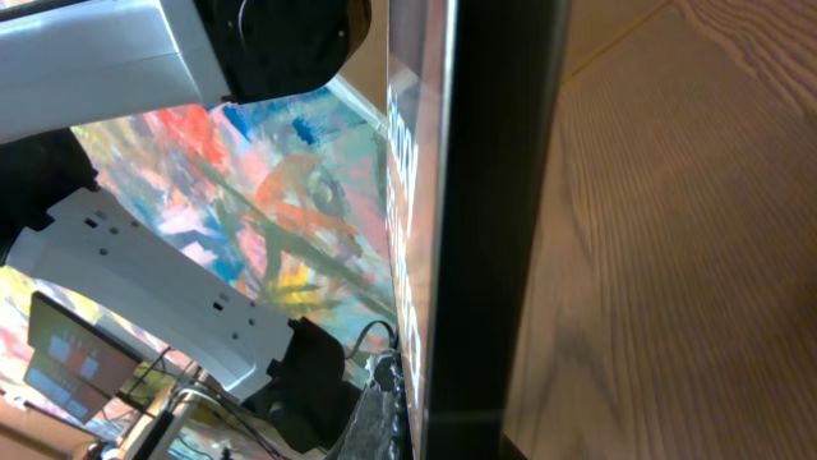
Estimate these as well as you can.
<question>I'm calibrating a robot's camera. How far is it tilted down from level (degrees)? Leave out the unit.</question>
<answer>19</answer>
